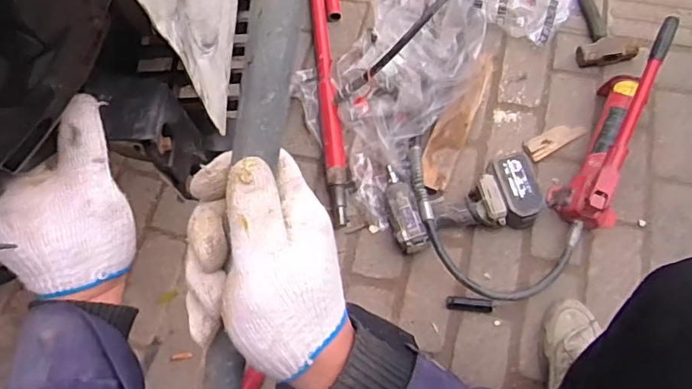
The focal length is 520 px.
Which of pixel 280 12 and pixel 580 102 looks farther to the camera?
pixel 580 102

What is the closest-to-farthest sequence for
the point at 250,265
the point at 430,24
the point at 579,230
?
1. the point at 250,265
2. the point at 579,230
3. the point at 430,24

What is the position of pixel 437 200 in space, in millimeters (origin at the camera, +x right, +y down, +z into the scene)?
(163, 10, 922)

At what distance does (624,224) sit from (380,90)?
0.515 meters

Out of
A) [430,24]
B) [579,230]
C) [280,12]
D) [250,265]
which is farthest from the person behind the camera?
[430,24]

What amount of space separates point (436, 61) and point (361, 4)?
27.7 centimetres

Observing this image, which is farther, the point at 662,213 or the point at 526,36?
the point at 526,36

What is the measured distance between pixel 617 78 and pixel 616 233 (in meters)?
0.286

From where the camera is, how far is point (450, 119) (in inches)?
38.01

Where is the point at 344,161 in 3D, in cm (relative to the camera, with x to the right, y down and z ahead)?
(-0.1, -6.5, 100.3)

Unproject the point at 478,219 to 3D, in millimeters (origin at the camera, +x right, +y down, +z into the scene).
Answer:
(229, 43, 895)

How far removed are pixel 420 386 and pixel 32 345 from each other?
0.245 m

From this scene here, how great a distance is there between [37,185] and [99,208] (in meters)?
0.039

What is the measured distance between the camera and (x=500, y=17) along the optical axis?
1.038 metres

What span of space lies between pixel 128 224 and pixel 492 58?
33.10 inches

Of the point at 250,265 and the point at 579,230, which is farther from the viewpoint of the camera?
the point at 579,230

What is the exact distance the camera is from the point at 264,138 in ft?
0.927

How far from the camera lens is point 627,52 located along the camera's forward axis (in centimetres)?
98.3

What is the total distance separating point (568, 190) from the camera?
879 mm

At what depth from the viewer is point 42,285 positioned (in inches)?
13.99

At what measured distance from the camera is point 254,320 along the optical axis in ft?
0.940

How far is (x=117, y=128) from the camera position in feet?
1.304

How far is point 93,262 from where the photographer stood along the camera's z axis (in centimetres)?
35.6
